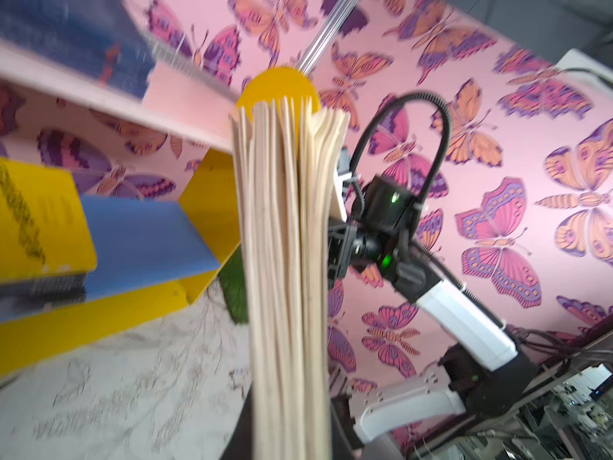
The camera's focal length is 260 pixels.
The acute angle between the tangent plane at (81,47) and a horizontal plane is 83 degrees.
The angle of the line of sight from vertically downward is 72 degrees.
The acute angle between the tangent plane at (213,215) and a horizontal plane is 90 degrees.
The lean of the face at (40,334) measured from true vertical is 87 degrees.
